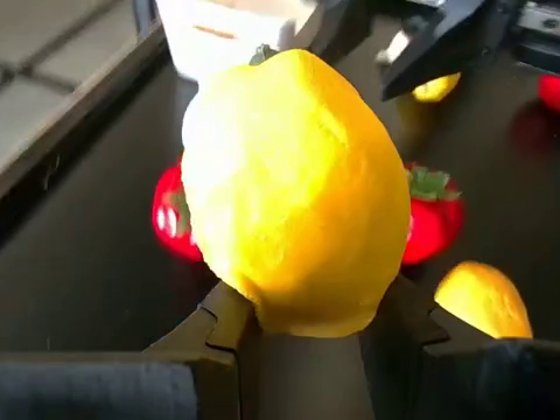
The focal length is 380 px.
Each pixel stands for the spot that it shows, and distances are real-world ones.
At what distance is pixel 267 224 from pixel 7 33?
8.461ft

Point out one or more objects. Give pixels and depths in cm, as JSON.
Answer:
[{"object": "lemon", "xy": [295, 191], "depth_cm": 7.3}]

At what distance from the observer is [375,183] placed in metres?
0.076

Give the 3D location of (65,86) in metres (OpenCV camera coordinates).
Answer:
(-1.001, -0.575, 1.737)

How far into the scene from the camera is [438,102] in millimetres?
416

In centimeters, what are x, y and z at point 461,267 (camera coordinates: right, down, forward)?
(11.8, 3.8, 24.7)

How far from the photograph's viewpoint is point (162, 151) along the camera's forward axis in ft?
1.116

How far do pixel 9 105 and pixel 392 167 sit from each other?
2025mm

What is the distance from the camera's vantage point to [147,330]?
0.794 ft

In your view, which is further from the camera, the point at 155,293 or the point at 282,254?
the point at 155,293

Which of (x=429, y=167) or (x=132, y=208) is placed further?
(x=429, y=167)

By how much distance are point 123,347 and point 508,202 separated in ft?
1.081

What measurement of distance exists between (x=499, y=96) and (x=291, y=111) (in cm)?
44.9

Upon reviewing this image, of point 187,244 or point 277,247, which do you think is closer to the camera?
point 277,247

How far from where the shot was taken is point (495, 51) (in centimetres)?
21.0

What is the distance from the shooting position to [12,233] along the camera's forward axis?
0.277 meters

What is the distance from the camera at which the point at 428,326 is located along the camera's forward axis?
0.067 meters

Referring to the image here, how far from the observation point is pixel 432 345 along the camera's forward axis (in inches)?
2.38
